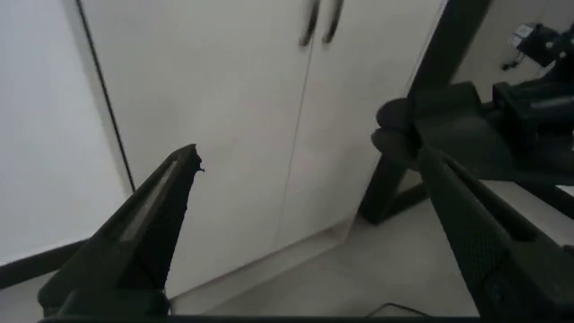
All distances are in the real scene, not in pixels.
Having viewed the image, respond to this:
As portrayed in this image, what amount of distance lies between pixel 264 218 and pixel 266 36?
0.998 ft

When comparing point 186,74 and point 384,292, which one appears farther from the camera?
point 384,292

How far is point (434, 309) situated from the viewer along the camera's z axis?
0.795 meters

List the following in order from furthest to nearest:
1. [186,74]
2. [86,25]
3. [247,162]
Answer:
1. [247,162]
2. [186,74]
3. [86,25]

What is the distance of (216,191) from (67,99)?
209 mm

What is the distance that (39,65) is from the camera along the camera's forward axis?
227 millimetres

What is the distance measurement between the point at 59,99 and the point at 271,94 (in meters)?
0.222

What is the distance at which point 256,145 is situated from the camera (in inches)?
16.14

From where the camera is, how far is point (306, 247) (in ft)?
2.769

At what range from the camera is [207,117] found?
0.341 metres

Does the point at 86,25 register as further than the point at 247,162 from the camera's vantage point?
No

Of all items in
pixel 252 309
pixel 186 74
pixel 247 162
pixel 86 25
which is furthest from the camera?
pixel 252 309

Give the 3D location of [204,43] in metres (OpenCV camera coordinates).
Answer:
(-0.083, -0.123, 0.294)

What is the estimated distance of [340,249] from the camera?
0.888 metres

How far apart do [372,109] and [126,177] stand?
41.7cm

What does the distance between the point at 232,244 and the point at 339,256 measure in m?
0.462

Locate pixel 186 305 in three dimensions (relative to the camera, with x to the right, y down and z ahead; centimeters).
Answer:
(-20.0, 27.9, 58.1)

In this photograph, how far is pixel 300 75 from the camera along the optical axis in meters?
0.395

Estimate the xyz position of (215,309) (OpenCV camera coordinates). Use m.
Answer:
(-0.164, 0.332, 0.674)

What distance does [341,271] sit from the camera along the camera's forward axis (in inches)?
32.85

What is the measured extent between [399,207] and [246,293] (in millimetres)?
598

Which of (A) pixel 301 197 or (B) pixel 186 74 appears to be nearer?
(B) pixel 186 74

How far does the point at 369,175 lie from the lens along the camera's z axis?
66.9cm
